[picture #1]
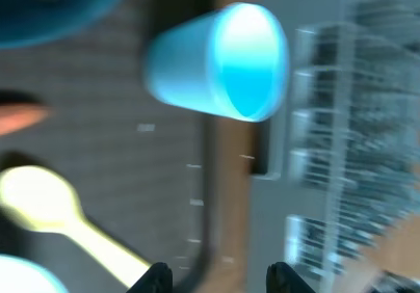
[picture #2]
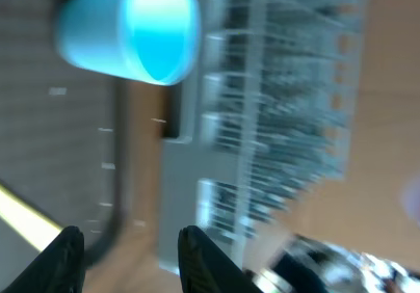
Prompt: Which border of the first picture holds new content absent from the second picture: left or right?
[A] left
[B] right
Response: [A] left

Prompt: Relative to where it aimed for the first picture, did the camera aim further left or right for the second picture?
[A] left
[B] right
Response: [B] right

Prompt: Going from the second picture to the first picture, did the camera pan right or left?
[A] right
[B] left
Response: [B] left

